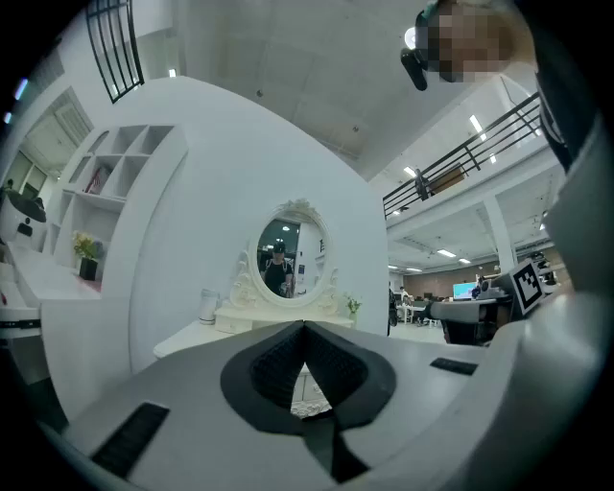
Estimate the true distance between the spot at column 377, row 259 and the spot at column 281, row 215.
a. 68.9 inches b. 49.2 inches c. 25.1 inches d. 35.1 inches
d.
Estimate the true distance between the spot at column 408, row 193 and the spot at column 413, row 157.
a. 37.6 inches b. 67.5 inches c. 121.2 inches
b.
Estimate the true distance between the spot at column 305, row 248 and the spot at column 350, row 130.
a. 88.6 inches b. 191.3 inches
b.
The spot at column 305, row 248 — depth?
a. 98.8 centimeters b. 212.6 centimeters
a.
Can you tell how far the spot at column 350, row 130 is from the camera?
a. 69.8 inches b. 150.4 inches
b.
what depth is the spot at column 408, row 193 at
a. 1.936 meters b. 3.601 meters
b.
